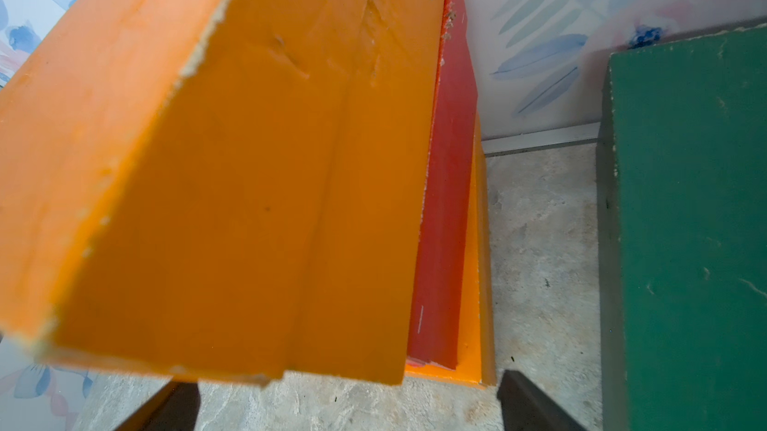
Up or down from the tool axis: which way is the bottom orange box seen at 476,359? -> down
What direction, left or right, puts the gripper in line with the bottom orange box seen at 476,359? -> right
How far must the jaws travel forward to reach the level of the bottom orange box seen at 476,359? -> around 9.4 centimetres
